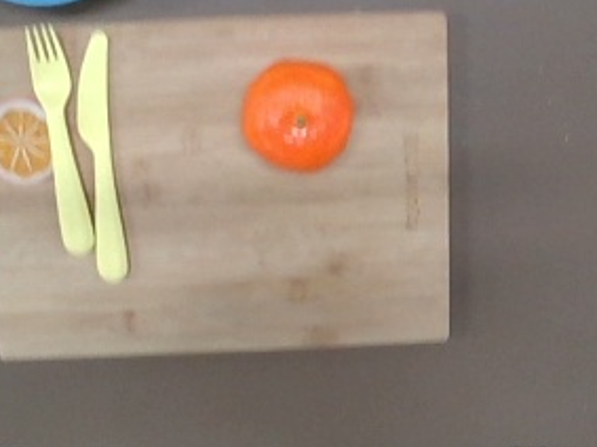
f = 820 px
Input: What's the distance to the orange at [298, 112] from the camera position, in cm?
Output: 50.4 cm
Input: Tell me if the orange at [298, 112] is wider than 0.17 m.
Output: no
